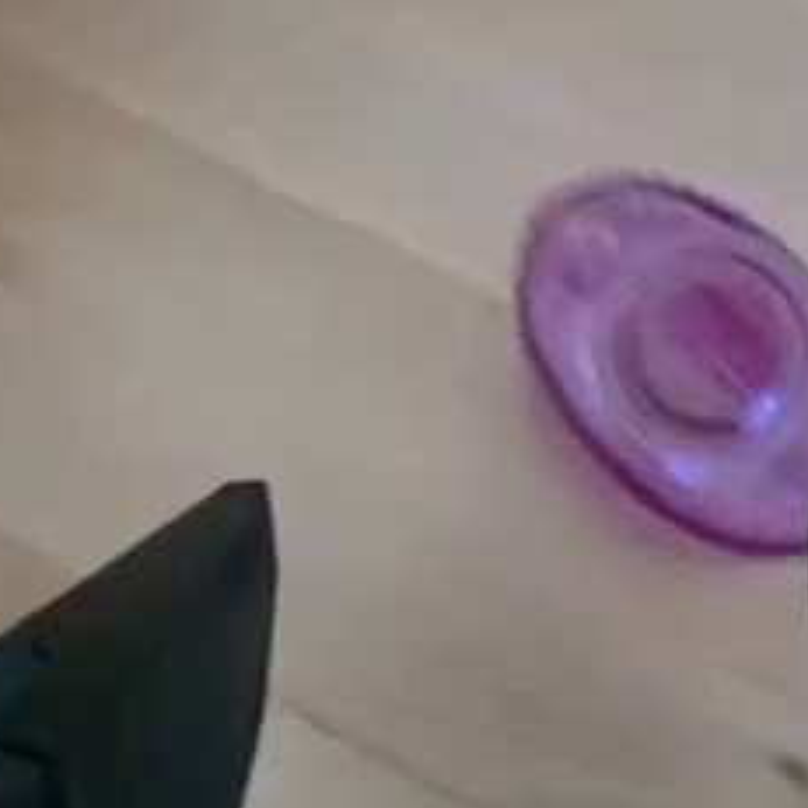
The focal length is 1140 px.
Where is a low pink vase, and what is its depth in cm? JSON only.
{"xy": [708, 372], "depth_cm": 16.6}
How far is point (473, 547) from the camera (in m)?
0.235
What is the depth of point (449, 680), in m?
0.230
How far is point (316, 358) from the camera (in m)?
0.246
